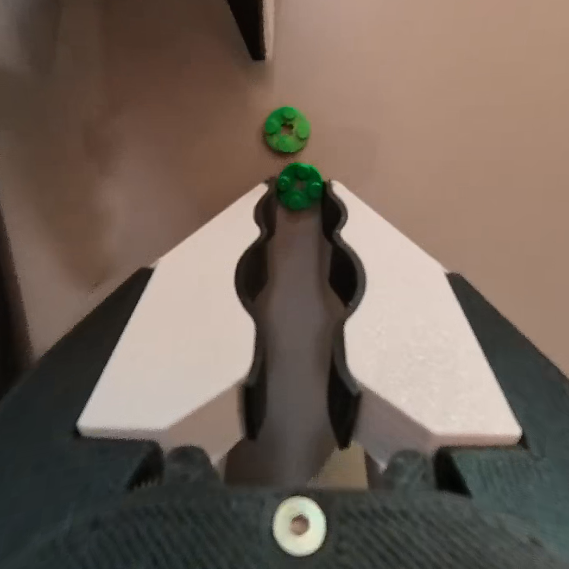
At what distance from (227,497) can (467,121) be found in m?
0.141

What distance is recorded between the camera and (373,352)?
0.078 m

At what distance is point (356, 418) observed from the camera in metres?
0.076

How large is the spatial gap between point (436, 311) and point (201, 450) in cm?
4.8

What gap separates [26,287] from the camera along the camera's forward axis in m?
0.164

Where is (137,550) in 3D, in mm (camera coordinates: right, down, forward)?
(-16, 28, 53)

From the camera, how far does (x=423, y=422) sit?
68mm

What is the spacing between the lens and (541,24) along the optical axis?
0.137 m

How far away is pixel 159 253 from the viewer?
160 millimetres

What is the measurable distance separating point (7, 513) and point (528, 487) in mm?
66

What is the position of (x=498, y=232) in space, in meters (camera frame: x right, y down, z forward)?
(0.078, -0.020, 0.154)

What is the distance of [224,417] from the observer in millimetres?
73

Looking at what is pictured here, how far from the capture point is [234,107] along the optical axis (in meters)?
0.147

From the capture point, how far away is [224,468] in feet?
0.589

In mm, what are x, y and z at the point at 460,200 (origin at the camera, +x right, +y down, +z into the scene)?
(64, -31, 152)
